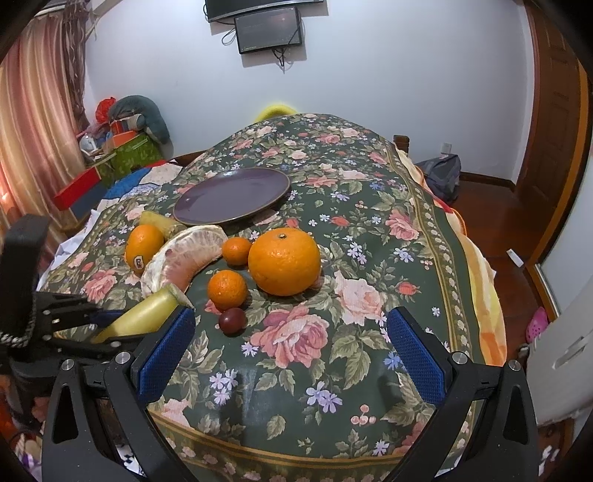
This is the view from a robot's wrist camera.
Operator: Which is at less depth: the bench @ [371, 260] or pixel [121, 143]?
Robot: the bench @ [371, 260]
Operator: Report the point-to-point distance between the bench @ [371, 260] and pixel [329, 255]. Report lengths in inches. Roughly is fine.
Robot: 2 in
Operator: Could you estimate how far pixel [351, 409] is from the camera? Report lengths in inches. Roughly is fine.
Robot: 5 in
